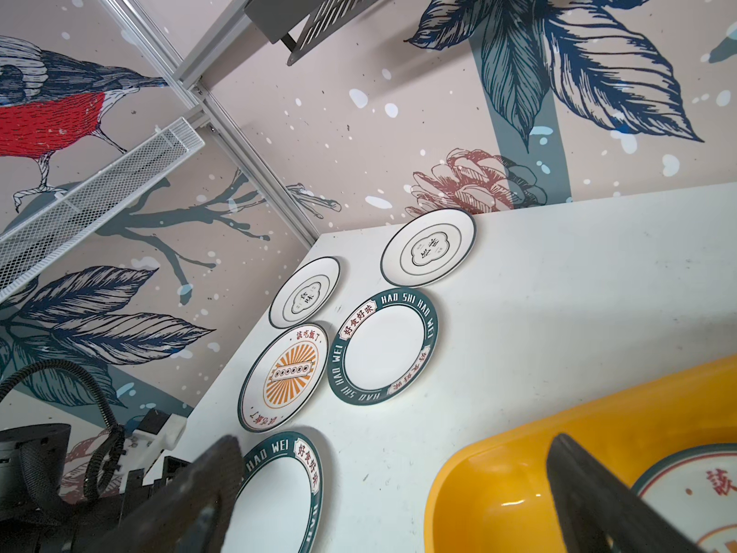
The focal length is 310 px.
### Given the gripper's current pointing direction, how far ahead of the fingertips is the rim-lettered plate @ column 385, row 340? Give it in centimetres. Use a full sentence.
In the gripper's forward direction, the gap from the tips to the rim-lettered plate @ column 385, row 340 measures 30.8 cm.

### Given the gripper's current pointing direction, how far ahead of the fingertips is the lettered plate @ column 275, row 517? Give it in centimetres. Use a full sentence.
In the gripper's forward direction, the gap from the tips to the lettered plate @ column 275, row 517 measures 14.4 cm.

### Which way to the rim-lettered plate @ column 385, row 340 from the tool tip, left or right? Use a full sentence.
The rim-lettered plate @ column 385, row 340 is positioned to the gripper's left.

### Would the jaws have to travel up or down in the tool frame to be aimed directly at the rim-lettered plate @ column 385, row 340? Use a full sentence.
To aim directly at the rim-lettered plate @ column 385, row 340, the end effector must shift, in its own frame, down.

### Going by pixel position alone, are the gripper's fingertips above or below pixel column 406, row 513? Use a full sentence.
The gripper's fingertips appear above pixel column 406, row 513 in the image.

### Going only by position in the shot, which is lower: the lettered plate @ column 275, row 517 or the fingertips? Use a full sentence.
The lettered plate @ column 275, row 517 is lower in the shot.

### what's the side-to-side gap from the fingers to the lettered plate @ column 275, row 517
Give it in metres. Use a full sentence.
The horizontal offset in the image from the tool tip to the lettered plate @ column 275, row 517 is 0.143 m left.

